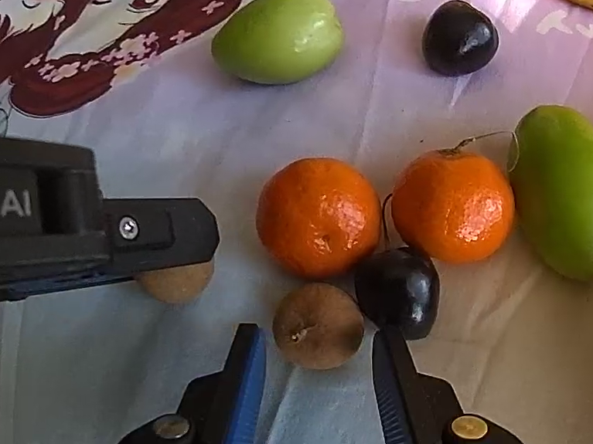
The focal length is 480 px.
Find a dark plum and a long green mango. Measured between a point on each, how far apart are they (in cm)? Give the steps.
Dark plum: at (399, 292), depth ≈ 12.6 cm
Long green mango: at (567, 193), depth ≈ 12.1 cm
Difference in the image plane ≈ 5.6 cm
Depth difference = 12.6 - 12.1 = 0.5 cm
Distance = sqrt(difference in the image plane^2 + depth difference^2) = sqrt(5.6^2 + 0.5^2) = 5.6 cm
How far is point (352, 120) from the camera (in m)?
0.176
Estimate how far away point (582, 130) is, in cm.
12.7
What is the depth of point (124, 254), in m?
0.103
